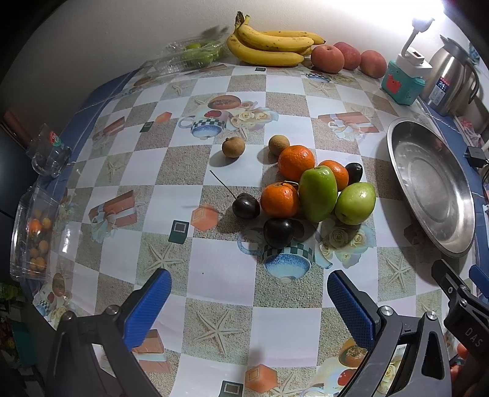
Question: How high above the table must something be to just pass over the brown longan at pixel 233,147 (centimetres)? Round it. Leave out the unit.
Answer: 2

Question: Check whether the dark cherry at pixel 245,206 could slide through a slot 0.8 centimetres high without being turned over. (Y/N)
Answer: N

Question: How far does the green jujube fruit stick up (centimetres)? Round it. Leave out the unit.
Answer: 5

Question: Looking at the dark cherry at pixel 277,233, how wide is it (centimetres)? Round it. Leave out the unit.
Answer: 3

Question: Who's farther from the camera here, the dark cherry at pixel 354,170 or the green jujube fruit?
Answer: dark cherry

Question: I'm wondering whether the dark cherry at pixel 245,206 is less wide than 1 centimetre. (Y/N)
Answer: N

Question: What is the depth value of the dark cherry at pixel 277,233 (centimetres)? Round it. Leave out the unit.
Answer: 16

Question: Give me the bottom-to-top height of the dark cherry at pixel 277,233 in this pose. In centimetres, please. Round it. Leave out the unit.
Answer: 2

